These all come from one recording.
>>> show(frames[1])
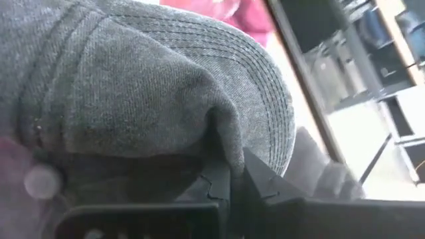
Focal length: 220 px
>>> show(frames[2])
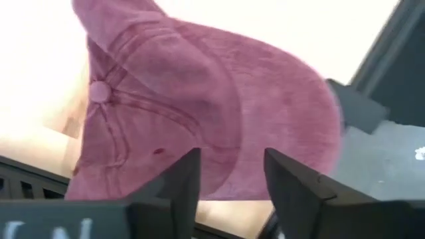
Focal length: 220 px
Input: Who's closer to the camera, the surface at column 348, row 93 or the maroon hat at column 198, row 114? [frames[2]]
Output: the maroon hat at column 198, row 114
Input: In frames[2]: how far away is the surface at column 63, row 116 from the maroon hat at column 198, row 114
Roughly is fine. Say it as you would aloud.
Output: twelve centimetres
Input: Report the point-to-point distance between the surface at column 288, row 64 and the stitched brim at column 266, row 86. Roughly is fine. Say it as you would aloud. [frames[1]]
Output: thirty-five centimetres
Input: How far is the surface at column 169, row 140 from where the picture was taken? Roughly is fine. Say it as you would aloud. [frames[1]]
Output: nine centimetres
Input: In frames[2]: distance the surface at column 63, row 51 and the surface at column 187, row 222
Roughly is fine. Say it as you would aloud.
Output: seventeen centimetres
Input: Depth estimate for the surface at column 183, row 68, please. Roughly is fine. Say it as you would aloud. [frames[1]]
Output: nine centimetres
